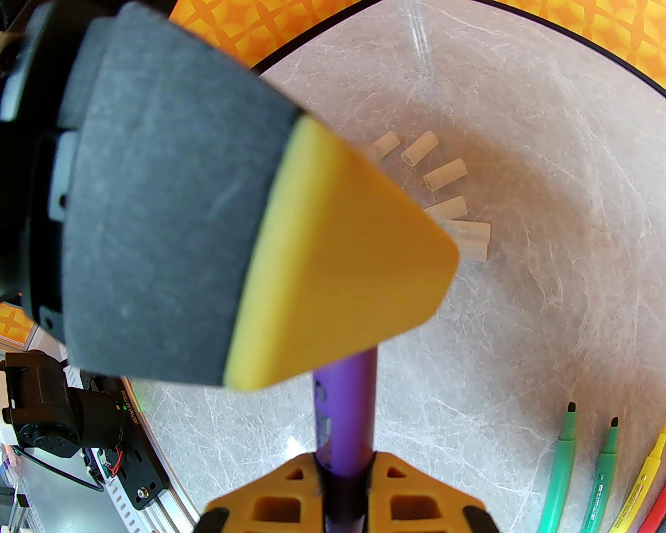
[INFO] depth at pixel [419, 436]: 22 cm
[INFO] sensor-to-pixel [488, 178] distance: 27 cm
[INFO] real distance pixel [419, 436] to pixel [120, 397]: 30 cm
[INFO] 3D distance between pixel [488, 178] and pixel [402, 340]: 16 cm
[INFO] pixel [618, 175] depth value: 23 cm
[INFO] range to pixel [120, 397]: 30 cm
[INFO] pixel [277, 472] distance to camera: 8 cm
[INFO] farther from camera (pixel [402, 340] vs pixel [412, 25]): pixel [412, 25]
